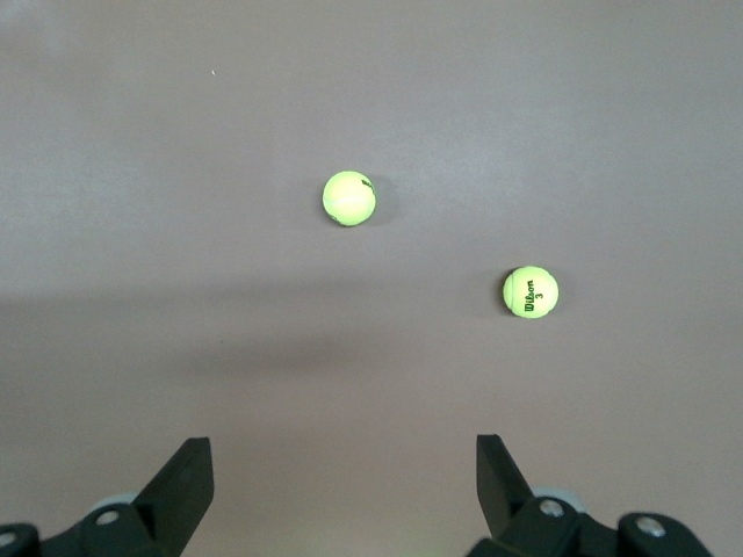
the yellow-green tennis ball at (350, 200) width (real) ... 6.5 centimeters
